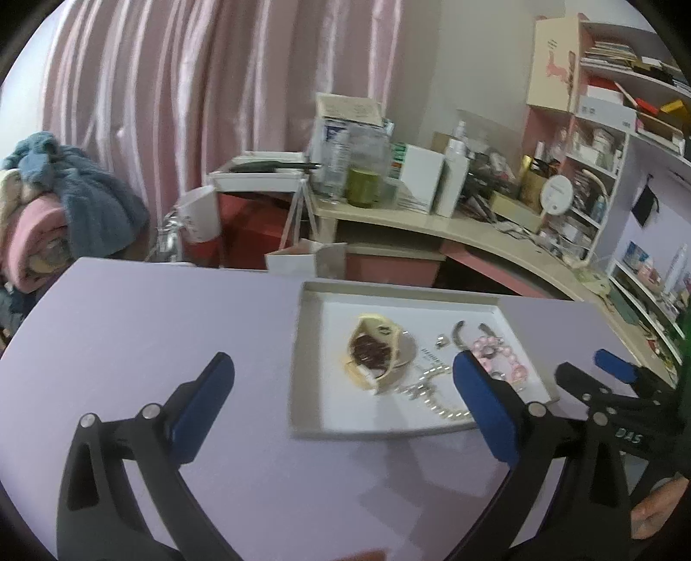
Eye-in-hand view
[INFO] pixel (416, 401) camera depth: 23 cm
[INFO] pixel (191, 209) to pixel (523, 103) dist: 138 cm
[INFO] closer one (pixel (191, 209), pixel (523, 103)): pixel (191, 209)
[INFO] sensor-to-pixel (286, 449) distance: 18 cm
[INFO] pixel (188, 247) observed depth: 64 cm
